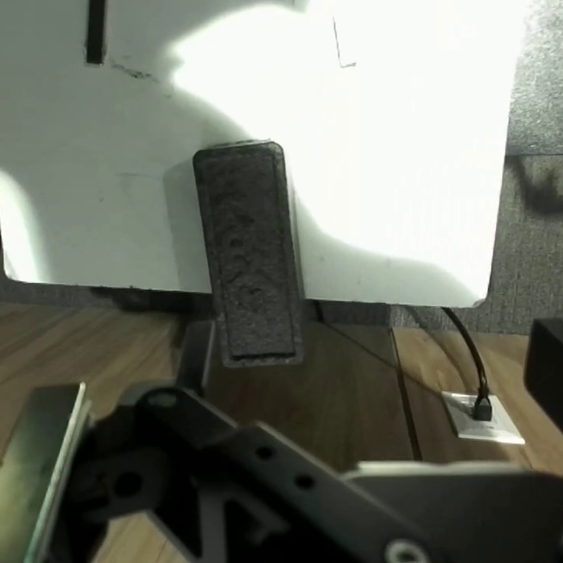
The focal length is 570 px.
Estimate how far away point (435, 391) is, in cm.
90.2
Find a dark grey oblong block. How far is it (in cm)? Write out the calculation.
Location: (239, 170)
Opposite edges: (236, 145), (267, 365)
Apparent span = sqrt((267 - 236)**2 + (365 - 145)**2) = 222 px
Actual span ~ 12.3 cm
Depth = focal length * actual span / apparent span = 570 * 12.3 / 222 = 31.6 cm
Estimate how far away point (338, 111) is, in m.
0.315
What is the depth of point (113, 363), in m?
0.954
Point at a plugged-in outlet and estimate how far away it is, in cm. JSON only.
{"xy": [496, 431], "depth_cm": 77.4}
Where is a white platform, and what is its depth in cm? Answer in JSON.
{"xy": [222, 73], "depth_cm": 32.0}
